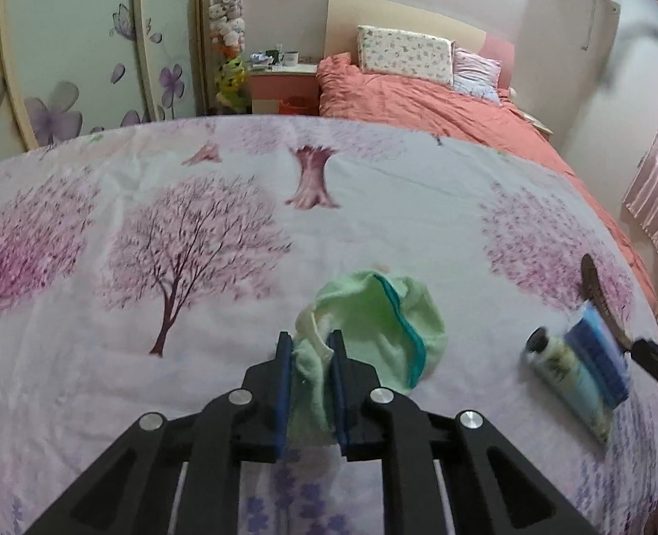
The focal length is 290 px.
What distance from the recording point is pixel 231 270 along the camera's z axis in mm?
159

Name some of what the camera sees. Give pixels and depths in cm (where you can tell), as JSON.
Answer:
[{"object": "bottle", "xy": [565, 380]}, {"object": "light green cloth", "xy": [380, 322], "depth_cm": 13.4}, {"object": "blossom-print sheet", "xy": [170, 246], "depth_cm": 16.4}]

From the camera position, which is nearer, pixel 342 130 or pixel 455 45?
pixel 342 130

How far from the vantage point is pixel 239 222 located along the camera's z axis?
0.185 meters

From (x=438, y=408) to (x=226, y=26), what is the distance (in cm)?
207.7

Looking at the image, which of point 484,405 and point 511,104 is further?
point 511,104

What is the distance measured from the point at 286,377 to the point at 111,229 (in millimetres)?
177

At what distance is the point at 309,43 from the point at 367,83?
0.722m

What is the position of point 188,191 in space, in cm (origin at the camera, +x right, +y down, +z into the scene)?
(-10.7, -5.9, 20.2)

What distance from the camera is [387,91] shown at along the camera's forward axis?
126.3cm

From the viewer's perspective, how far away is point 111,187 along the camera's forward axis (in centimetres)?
19.9

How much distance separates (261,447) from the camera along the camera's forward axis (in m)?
0.061

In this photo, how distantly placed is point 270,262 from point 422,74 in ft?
6.358

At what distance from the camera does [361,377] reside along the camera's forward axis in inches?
3.45

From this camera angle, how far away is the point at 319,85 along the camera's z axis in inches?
53.76

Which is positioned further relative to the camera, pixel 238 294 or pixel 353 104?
pixel 353 104

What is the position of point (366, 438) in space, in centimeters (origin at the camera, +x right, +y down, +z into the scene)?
(1.0, 4.3, 6.5)

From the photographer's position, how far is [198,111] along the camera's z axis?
5.747 ft
